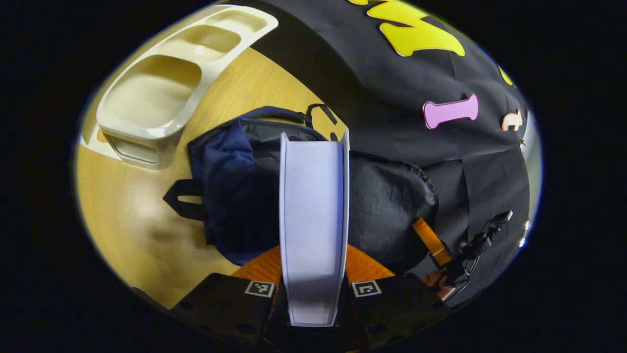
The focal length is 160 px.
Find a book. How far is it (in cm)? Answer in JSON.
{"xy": [313, 220], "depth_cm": 9.4}
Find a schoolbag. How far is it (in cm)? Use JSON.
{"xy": [235, 196], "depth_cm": 20.4}
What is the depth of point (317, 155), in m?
0.099
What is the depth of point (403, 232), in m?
0.219
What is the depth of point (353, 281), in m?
0.078
